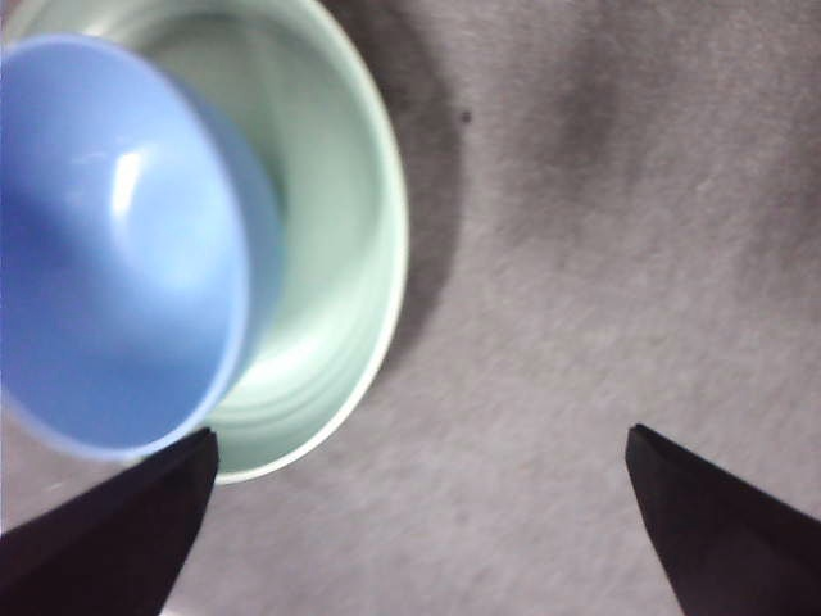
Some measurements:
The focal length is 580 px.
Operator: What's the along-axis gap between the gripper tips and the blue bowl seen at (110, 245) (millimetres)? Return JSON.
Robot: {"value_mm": 130}
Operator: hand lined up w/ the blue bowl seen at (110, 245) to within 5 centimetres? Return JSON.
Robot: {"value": false}
